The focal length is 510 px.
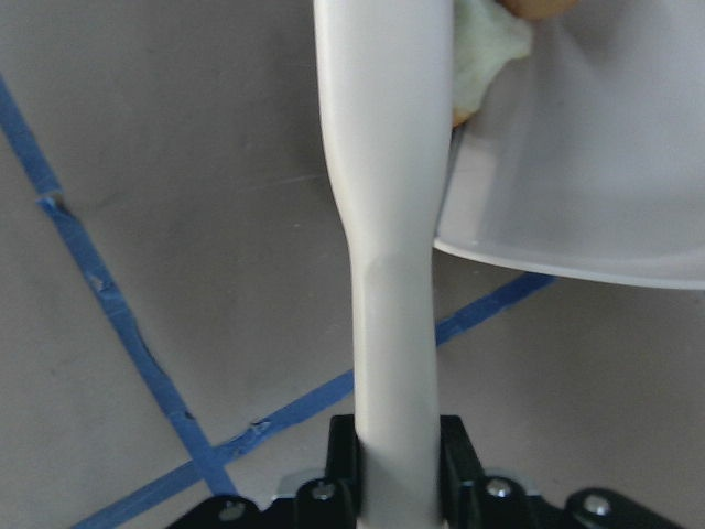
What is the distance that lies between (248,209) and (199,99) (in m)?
0.050

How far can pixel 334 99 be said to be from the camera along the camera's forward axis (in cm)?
15.2

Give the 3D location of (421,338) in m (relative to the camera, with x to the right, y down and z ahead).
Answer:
(0.019, 0.021, 0.145)

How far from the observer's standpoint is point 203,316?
22.1 cm

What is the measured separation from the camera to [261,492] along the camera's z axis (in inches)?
8.93

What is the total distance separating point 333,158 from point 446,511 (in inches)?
4.15

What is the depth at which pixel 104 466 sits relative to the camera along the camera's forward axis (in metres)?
0.222

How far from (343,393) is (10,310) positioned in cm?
14.6

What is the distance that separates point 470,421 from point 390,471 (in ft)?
0.334

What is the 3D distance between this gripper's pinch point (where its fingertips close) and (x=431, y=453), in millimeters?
21

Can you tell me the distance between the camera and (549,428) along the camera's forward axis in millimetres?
233

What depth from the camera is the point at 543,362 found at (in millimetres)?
231

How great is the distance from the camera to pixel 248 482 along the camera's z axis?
0.226 m

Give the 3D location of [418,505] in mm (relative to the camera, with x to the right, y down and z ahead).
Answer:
(17, 65, 140)

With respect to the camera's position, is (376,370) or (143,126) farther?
(143,126)

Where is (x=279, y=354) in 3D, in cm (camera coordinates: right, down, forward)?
(-3.3, 3.8, 22.4)

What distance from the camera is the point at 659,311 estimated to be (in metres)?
0.233

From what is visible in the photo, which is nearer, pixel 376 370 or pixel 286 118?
pixel 376 370

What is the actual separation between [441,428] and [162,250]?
139 millimetres

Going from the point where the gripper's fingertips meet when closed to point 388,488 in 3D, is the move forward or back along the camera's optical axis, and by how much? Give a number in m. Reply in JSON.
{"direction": "back", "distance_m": 0.021}

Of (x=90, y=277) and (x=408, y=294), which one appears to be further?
(x=90, y=277)

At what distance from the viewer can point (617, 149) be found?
22.3 centimetres

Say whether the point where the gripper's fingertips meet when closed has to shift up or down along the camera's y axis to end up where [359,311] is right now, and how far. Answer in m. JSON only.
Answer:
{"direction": "up", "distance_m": 0.044}

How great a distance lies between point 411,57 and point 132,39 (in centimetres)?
13.1

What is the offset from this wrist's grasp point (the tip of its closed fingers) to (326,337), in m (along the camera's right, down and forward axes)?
(-0.025, -0.026, 0.064)
